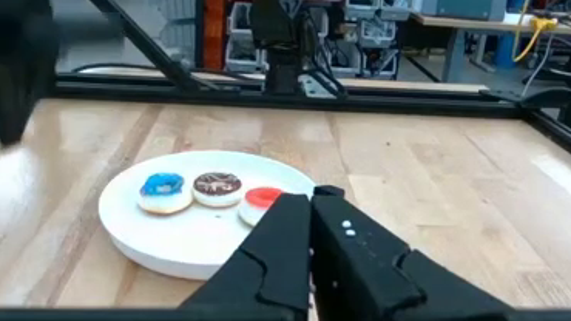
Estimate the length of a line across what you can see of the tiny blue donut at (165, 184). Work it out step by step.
Physical size ~ 3.5 cm
Edge pixels: (144, 184), (182, 184)
Size in pixels = 182 - 144 = 38 px
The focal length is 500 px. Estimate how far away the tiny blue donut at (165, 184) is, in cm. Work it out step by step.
Depth = focal length * physical size / size in pixels = 500 * 3.5 / 38 = 46.1 cm
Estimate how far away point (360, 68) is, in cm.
210.9
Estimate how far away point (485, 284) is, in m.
0.37
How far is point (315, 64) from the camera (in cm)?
74.8
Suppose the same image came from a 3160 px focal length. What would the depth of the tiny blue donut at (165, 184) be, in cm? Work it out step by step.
Depth = focal length * physical size / size in pixels = 3160 * 3.5 / 38 = 291.1 cm
